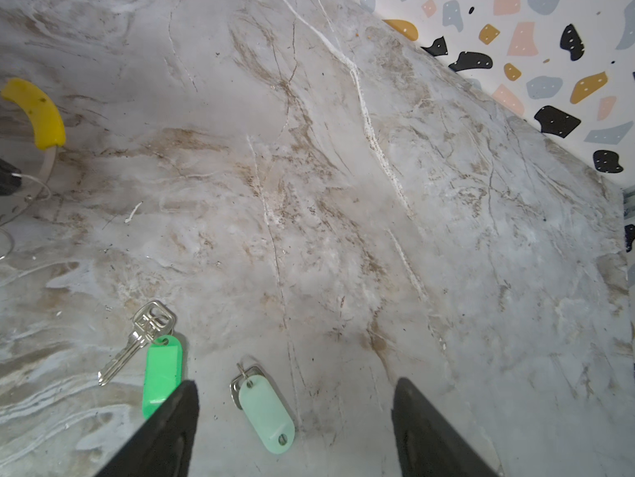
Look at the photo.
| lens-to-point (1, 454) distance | 138 millimetres. |
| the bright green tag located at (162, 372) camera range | 173 millimetres. |
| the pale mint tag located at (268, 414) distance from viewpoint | 187 millimetres. |
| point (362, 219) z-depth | 270 millimetres. |
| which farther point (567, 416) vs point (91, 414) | Point (567, 416). |
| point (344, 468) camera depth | 195 millimetres. |
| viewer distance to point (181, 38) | 271 millimetres. |
